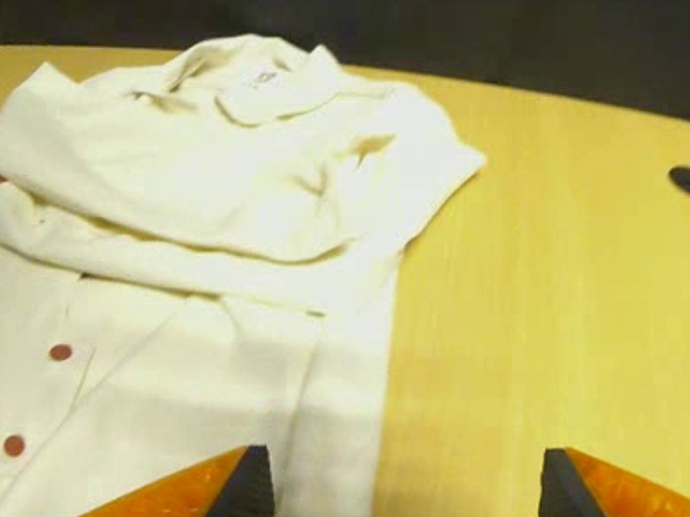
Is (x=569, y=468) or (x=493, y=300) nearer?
(x=569, y=468)

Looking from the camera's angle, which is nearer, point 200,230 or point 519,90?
point 200,230

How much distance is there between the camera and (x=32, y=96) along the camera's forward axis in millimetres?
450

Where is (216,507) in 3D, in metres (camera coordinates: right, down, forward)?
(-0.031, 0.065, 0.117)

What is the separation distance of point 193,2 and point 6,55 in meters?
0.31

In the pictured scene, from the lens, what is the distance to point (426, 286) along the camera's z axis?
351mm

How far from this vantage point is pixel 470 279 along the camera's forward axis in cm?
35.7

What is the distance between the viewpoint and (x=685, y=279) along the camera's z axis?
356 mm

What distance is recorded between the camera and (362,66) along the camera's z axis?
1.979 ft

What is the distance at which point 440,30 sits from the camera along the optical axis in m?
0.54

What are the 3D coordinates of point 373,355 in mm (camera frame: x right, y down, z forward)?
(15, 60, 302)

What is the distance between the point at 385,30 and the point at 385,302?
0.38 metres

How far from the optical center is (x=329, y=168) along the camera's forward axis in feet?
1.22

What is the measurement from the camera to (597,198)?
0.43m

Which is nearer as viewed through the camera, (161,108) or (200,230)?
(200,230)

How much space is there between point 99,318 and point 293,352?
0.12m

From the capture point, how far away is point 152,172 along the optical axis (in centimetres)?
39.8

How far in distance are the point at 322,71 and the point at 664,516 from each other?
54.0cm

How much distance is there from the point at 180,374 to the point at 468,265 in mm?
198

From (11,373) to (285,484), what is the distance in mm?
168

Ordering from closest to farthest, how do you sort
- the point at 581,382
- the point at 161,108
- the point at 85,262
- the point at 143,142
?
the point at 581,382
the point at 85,262
the point at 143,142
the point at 161,108

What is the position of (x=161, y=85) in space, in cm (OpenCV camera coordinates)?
(-18.4, -18.9, 51.4)

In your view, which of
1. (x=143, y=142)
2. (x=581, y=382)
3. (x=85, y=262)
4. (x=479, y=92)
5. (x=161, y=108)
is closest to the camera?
(x=581, y=382)
